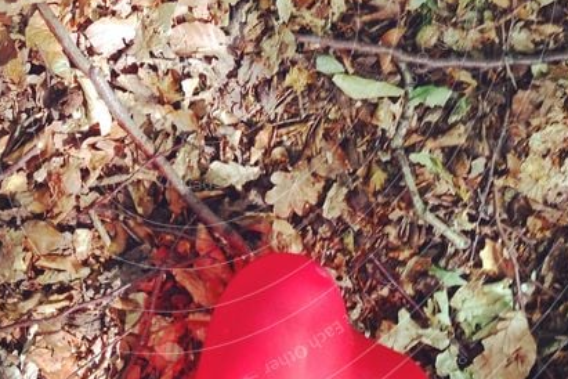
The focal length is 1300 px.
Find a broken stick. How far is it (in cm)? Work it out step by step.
Location: (141, 139)
Edge pixels: (36, 6), (241, 257)
Apparent size = √((241 - 36)² + (257 - 6)²) = 324 px
Actual size ≈ 27.2 cm
Depth = focal length × actual size / apparent size = 1300 × 27.2 / 324 = 109.1 cm
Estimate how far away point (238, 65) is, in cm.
109.7
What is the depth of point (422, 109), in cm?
109.7
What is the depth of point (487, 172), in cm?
109.3
